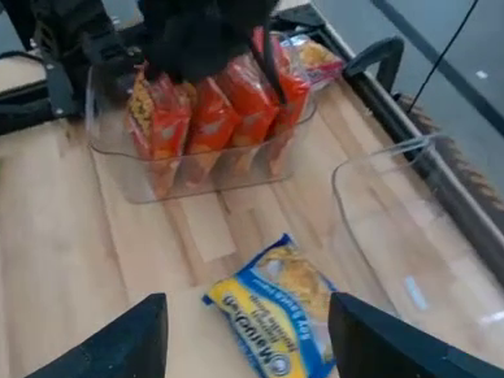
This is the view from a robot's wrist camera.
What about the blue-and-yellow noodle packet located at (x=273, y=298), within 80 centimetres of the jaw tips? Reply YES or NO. YES
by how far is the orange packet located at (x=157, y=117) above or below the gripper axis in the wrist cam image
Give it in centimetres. 1.7 centimetres up in the wrist view.
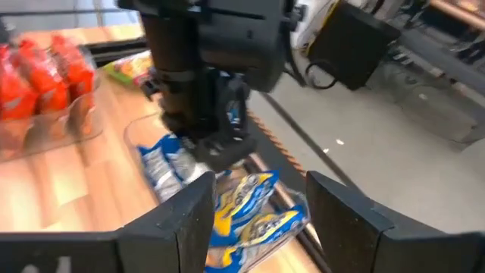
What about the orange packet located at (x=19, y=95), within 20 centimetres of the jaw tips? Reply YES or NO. NO
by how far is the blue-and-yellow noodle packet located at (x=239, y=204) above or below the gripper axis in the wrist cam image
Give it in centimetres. 16.7 centimetres down in the wrist view.
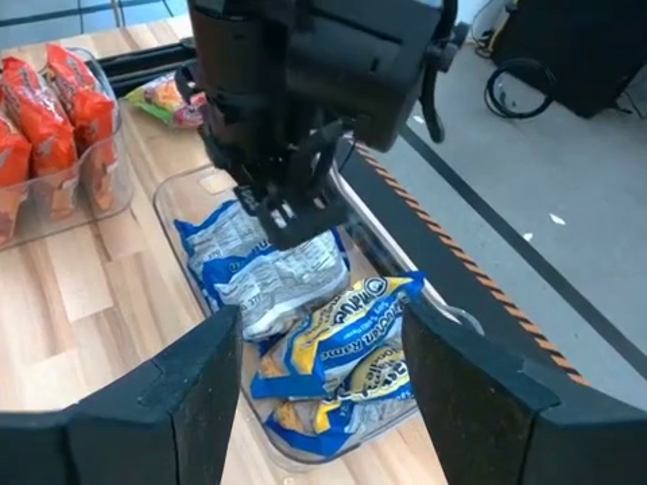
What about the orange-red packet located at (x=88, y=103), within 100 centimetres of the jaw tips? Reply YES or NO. YES
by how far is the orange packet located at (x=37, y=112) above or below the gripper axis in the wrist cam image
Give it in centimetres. 2.9 centimetres up in the wrist view.
